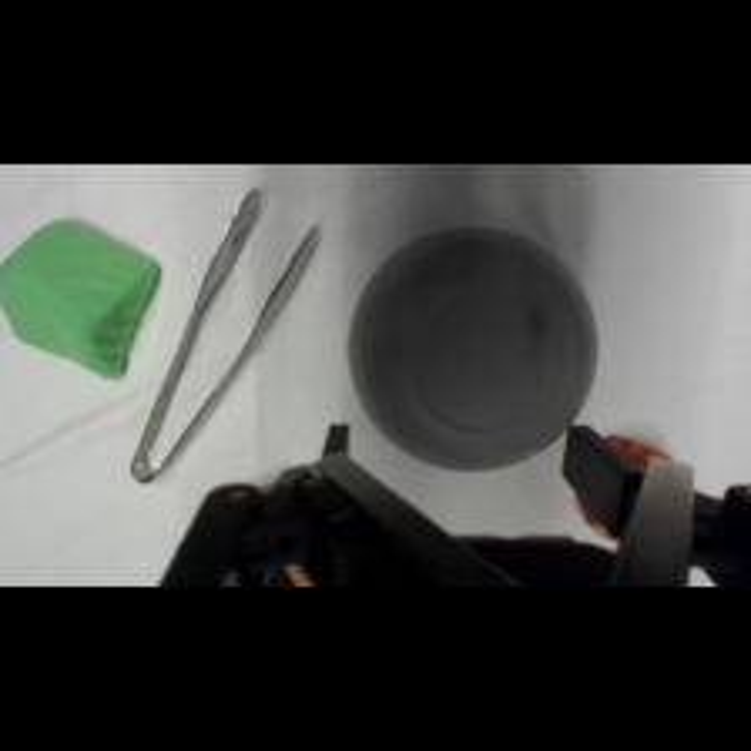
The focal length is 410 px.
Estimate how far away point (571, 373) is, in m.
0.239
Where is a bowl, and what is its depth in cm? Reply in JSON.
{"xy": [474, 347], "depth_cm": 23.8}
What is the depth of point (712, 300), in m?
0.278
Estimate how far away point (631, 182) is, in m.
0.269
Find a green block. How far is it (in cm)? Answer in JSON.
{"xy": [78, 296], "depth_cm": 26.5}
